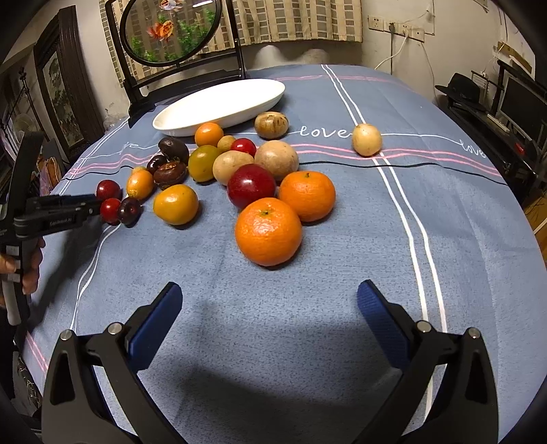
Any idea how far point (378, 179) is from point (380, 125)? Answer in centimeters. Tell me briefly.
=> Taking depth into account, point (378, 179) and point (380, 125) are 12.6 cm apart.
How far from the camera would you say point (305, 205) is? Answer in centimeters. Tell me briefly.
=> Point (305, 205) is at a depth of 14.9 cm.
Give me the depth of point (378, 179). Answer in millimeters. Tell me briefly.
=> In camera coordinates, point (378, 179) has a depth of 184 mm.
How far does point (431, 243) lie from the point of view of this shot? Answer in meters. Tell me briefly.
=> From where the picture was taken, point (431, 243) is about 0.128 m away.
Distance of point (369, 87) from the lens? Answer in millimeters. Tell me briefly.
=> From where the picture was taken, point (369, 87) is about 342 mm away.
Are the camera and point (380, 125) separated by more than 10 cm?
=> yep
